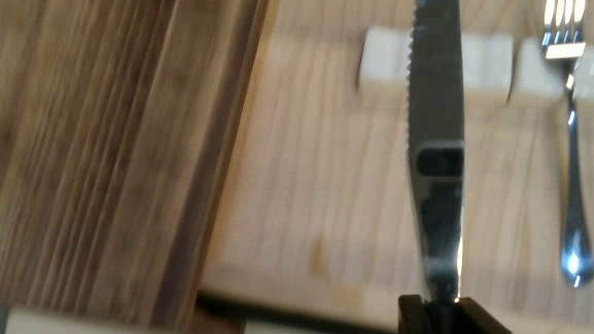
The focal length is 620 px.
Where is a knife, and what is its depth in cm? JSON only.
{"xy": [438, 131], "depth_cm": 16.5}
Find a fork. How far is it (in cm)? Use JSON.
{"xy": [573, 172], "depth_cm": 42.9}
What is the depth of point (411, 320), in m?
0.167
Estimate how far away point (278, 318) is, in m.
0.355
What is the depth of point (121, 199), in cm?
33.5
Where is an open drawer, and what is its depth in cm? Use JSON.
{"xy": [310, 213], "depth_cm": 44.2}
